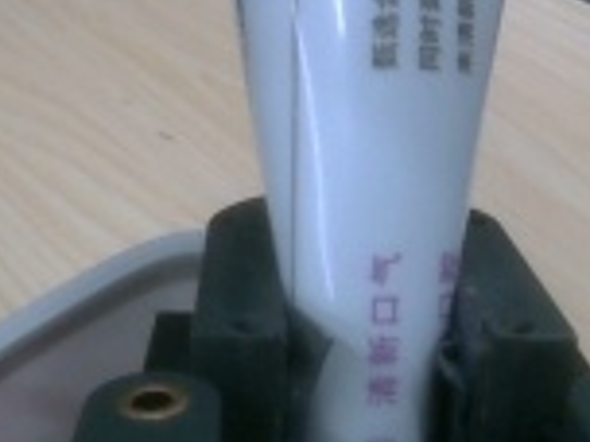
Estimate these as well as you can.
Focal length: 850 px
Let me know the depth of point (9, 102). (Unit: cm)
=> Approx. 37.6 cm
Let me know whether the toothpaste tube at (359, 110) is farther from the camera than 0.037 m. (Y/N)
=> Y
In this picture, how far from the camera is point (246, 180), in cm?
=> Approx. 33.4 cm
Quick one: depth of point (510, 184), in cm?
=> Approx. 32.8 cm
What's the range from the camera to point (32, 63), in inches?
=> Approx. 15.6 in
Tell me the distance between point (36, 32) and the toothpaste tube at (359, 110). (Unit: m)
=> Approx. 0.373 m
